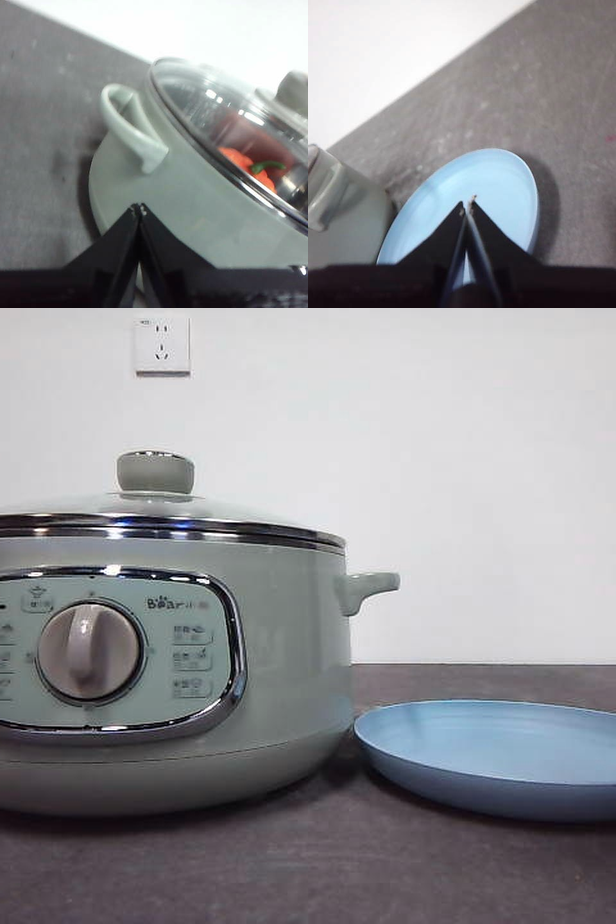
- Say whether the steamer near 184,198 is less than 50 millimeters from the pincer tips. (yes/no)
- no
